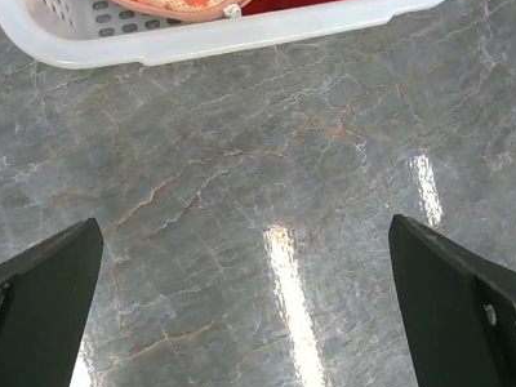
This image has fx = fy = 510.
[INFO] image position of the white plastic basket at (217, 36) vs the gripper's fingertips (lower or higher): higher
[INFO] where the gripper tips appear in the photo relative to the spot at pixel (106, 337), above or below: above
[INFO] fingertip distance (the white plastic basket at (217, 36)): 138 millimeters
